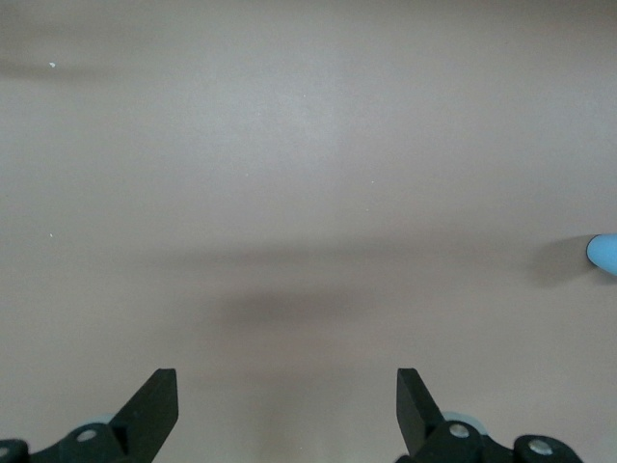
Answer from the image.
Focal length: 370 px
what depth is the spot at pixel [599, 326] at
0.68 m

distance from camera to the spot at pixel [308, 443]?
0.68 m

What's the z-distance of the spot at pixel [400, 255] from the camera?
0.62 m

